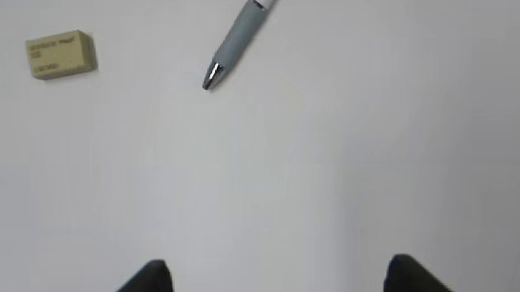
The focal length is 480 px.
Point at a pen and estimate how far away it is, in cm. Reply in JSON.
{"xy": [255, 12], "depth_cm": 25.9}
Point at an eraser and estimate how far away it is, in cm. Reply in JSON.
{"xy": [61, 54], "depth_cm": 26.8}
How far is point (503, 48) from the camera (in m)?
0.259
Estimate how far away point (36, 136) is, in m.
0.285
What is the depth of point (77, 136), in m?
0.283
